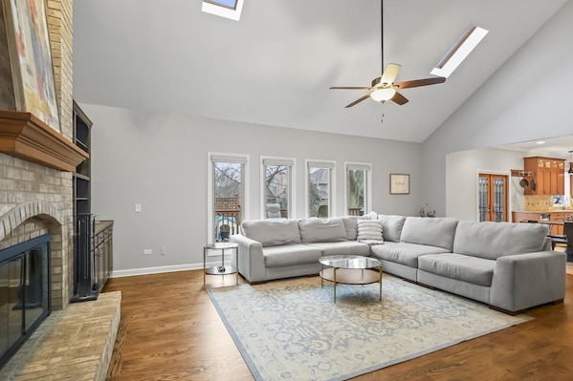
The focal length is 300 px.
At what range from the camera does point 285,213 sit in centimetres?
579

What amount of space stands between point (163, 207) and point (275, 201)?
2019mm

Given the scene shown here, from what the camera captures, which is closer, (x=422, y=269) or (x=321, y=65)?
(x=422, y=269)

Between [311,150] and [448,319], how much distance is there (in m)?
3.86

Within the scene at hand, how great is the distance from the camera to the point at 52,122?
212 cm

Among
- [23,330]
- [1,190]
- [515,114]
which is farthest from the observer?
[515,114]

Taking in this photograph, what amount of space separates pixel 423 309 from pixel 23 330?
3395mm

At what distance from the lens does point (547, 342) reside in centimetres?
246

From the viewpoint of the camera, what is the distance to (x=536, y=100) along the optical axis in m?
5.27

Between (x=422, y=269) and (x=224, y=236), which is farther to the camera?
(x=224, y=236)

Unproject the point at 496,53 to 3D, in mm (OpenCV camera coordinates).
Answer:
(3801, -2470, 5432)

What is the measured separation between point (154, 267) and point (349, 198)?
404 centimetres

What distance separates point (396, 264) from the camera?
433 centimetres

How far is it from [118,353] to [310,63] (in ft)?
14.0

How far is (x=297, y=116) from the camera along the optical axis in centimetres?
548

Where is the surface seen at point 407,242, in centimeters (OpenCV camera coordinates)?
(200, 86, 491)

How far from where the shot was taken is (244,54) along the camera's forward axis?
415 centimetres

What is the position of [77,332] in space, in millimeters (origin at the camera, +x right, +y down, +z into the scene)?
(-1472, 1001, 2040)

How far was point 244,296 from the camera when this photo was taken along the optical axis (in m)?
3.57

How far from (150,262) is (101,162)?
1674 millimetres

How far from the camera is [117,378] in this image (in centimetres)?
196

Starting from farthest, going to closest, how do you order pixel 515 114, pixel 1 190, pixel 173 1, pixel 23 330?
pixel 515 114 → pixel 173 1 → pixel 23 330 → pixel 1 190
